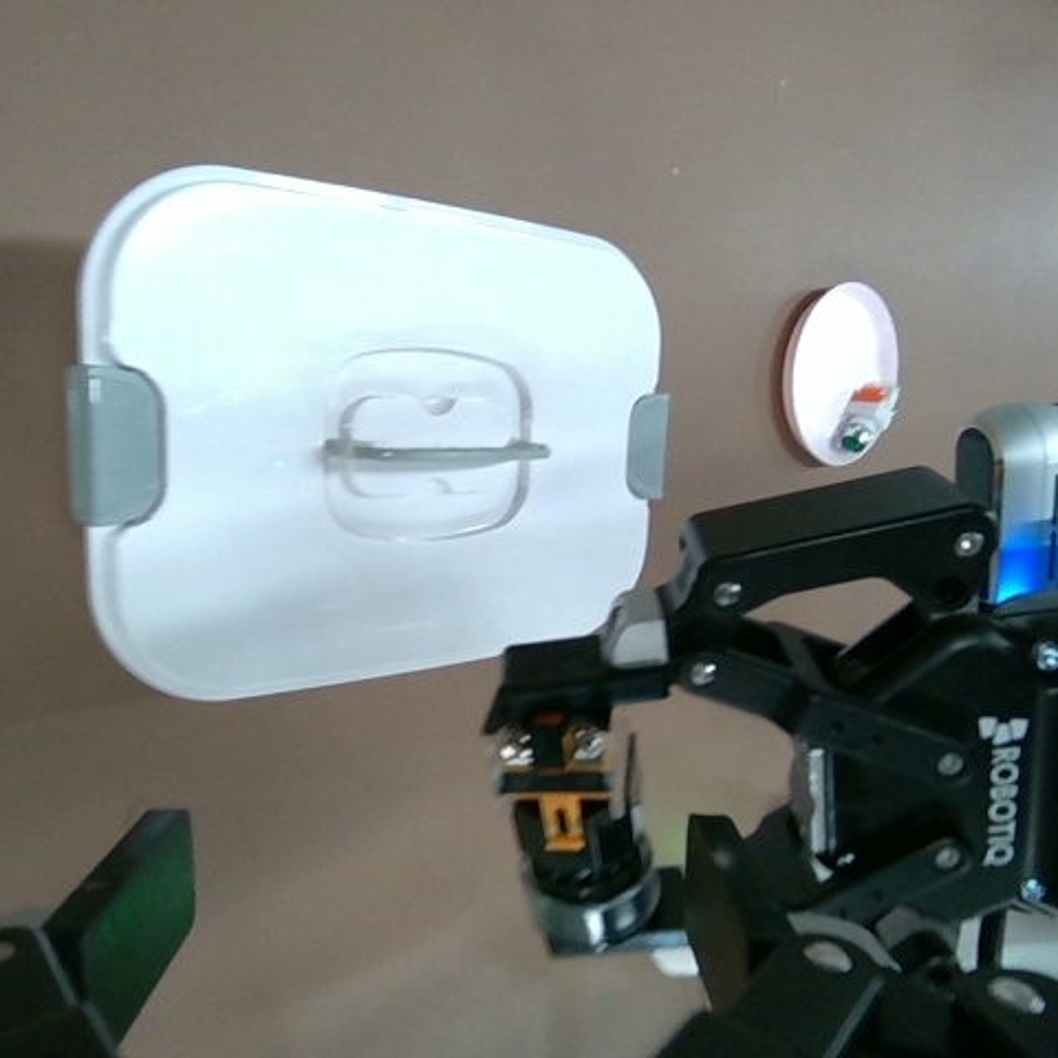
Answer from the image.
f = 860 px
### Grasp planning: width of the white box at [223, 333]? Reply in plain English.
Probably around 236 mm.

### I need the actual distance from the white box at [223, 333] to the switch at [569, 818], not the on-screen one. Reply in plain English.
Somewhere around 265 mm.

